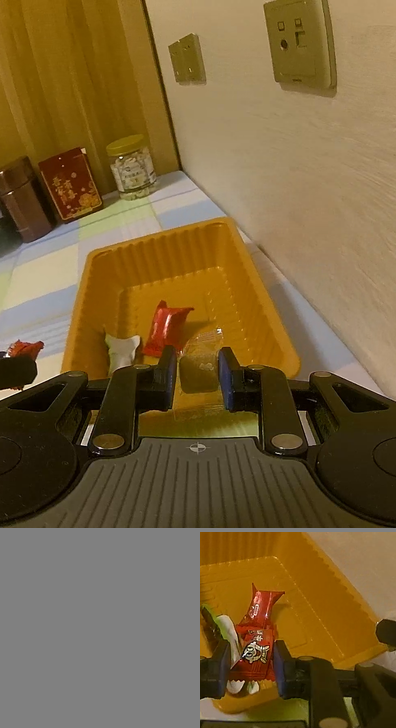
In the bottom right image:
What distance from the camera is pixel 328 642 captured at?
381mm

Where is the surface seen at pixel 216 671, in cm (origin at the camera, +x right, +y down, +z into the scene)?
(-3.2, 1.7, 10.5)

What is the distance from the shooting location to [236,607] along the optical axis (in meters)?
0.371

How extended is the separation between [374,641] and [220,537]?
0.263 metres

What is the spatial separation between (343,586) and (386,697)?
295 millimetres

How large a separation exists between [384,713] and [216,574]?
371 mm

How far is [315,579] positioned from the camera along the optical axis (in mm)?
401

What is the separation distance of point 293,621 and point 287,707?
12.7cm

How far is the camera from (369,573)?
0.420 metres

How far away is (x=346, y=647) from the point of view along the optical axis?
373 millimetres

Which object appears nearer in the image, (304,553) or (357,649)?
(357,649)

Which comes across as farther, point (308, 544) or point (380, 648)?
point (308, 544)

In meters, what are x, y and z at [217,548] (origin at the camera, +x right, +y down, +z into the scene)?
(-0.121, -0.122, 0.392)

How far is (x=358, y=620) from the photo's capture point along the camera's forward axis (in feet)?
1.155

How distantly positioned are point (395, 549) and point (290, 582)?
171 millimetres

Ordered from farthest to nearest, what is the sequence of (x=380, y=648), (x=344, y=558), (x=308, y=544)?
1. (x=344, y=558)
2. (x=308, y=544)
3. (x=380, y=648)

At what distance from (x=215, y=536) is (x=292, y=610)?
15.8 centimetres

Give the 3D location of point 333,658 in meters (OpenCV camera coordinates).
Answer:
(0.048, 0.039, 0.369)

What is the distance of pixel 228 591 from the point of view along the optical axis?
0.383 meters

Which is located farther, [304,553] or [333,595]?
[304,553]

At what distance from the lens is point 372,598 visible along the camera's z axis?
435 millimetres

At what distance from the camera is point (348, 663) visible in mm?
285

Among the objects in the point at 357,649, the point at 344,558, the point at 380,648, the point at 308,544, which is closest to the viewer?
the point at 380,648
